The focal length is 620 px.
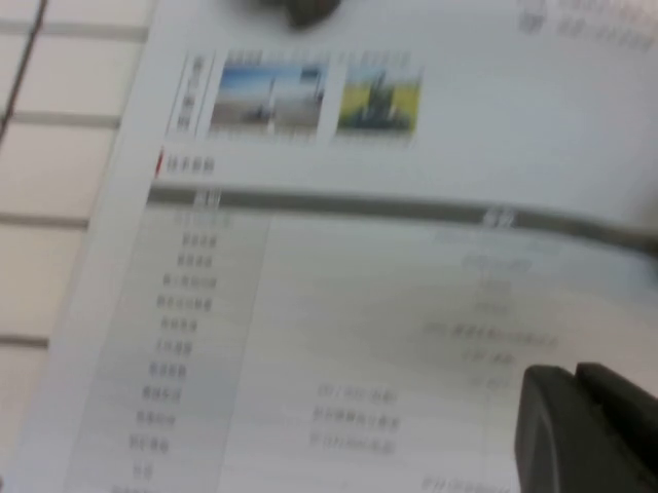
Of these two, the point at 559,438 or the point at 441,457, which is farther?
the point at 441,457

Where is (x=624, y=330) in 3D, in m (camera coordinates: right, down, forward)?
(0.091, 0.023, 0.191)

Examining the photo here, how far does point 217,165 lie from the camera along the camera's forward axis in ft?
0.724

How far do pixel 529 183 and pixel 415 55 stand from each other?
0.063 metres

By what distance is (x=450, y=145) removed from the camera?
21.5 cm

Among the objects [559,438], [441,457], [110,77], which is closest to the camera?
[559,438]

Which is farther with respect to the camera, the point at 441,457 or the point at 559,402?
the point at 441,457

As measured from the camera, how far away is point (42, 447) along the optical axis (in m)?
0.191

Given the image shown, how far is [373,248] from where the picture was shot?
0.205 m

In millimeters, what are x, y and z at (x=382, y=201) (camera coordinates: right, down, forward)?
(20, -18, 210)

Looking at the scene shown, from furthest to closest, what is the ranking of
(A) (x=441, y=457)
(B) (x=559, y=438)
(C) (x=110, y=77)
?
(C) (x=110, y=77)
(A) (x=441, y=457)
(B) (x=559, y=438)

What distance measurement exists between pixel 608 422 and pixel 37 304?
7.23 inches

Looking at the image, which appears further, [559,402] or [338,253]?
[338,253]

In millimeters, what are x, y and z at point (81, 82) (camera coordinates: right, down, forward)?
(-97, -69, 250)

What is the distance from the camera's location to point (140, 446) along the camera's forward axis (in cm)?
18.8

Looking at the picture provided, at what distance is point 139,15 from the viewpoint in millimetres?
259

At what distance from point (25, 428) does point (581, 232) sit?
0.187 meters

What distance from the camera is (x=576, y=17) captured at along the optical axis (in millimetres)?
229

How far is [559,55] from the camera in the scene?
0.224 meters

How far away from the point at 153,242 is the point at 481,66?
0.132m

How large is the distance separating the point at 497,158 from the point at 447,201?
2.3 cm

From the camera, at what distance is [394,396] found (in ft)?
0.617

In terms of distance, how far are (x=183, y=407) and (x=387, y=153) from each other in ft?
0.353
